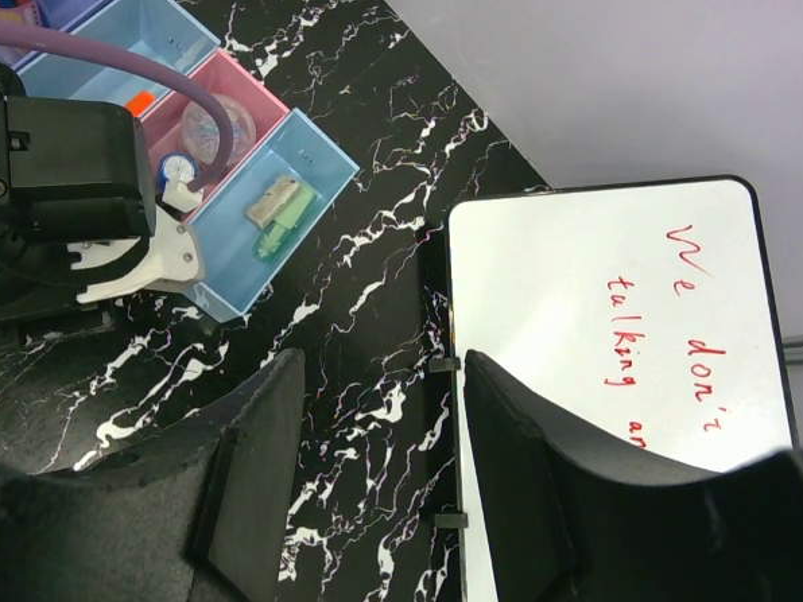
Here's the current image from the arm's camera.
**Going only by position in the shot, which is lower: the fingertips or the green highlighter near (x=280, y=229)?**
the fingertips

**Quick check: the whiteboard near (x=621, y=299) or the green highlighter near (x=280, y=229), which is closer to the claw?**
green highlighter

